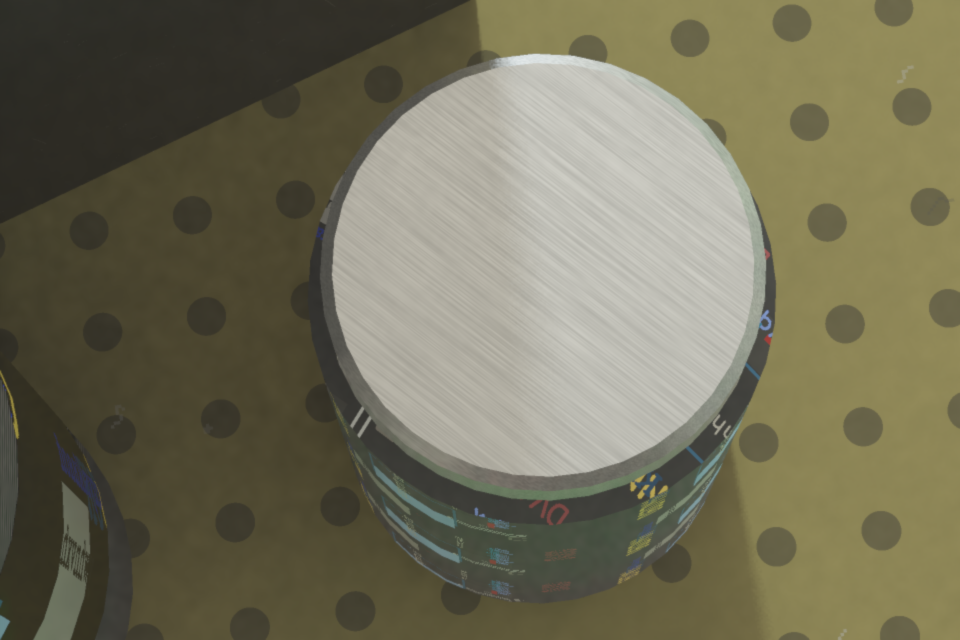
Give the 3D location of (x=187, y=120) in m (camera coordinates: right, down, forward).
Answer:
(-0.059, -0.040, 0.661)

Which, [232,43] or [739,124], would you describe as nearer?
[232,43]

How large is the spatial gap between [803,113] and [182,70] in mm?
131

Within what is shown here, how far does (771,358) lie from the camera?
66.1 cm

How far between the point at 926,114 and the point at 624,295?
0.592 ft

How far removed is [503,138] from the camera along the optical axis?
513 millimetres

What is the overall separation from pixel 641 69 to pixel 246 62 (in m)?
0.085

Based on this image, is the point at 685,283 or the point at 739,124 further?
the point at 739,124

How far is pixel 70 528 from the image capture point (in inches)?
22.06

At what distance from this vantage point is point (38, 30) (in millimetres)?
565

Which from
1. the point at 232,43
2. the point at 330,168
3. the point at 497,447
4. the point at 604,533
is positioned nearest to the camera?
the point at 497,447

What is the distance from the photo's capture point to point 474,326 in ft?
1.664

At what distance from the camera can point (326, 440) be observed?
2.161ft

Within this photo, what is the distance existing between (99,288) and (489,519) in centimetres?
16.7

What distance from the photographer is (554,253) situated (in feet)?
1.671

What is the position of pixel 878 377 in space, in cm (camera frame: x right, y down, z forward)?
(8.1, 1.2, 66.0)

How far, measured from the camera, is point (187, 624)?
2.140 feet

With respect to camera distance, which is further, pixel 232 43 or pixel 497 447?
pixel 232 43

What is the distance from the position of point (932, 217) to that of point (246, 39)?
0.146 meters

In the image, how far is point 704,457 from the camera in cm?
52.3

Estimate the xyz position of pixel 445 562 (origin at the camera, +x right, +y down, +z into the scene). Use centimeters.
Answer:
(-0.6, 4.5, 61.2)

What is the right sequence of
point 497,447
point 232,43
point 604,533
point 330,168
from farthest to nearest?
point 330,168 > point 232,43 > point 604,533 > point 497,447

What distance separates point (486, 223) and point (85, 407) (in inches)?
6.84
